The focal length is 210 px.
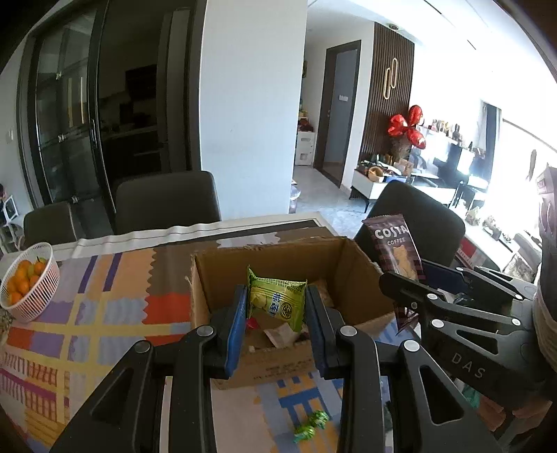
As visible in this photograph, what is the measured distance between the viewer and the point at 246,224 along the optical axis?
60.8cm

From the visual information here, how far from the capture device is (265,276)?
0.321 m

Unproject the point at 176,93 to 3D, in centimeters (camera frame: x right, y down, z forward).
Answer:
(-62.3, -89.6, 101.3)

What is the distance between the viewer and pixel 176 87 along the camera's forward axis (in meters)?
0.984

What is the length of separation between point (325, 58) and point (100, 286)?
3.739 m

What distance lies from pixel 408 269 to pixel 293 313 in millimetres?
100

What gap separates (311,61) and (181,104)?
121.33 inches

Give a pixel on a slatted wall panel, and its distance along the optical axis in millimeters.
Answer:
[393,87], 1727 millimeters

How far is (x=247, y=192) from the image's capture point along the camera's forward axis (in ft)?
4.606

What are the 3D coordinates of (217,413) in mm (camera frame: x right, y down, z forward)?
(-82, 247, 217)

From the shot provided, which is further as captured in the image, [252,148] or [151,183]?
[252,148]

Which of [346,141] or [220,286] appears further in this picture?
[346,141]

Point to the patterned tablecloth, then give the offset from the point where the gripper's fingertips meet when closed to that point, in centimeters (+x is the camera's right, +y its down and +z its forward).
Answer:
(104, 313), offset (-34.9, 12.1, 18.1)

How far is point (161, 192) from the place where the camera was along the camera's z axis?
2.046 feet

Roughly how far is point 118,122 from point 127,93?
48.8cm

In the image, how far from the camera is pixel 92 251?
44.8 cm

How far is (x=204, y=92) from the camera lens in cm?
94.1

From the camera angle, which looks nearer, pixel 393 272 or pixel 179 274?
pixel 393 272

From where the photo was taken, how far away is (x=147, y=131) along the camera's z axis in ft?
7.890
